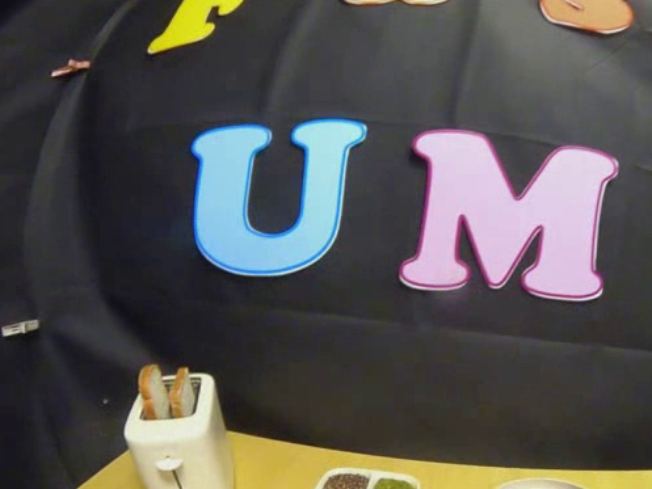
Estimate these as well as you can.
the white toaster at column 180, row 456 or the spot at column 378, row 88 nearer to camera the white toaster at column 180, row 456
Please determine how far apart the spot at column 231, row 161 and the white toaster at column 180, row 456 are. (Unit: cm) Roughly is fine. ~53 cm
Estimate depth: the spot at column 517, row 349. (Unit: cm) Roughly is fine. ~63 cm
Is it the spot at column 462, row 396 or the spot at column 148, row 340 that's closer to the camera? the spot at column 462, row 396
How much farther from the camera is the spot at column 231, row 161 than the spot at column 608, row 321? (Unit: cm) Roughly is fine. ~14 cm
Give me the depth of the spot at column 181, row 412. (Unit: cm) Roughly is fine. ~53 cm
